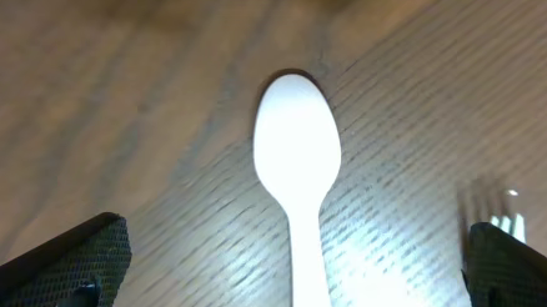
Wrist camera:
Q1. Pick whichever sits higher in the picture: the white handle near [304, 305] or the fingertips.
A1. the fingertips

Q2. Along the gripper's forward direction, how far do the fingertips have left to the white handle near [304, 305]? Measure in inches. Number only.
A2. 2.1

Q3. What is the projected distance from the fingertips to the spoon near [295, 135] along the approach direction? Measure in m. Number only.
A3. 0.067

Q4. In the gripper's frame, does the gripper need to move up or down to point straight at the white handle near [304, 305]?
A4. down

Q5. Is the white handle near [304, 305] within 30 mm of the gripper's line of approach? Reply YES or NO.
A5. NO

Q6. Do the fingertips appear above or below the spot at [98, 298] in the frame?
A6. above

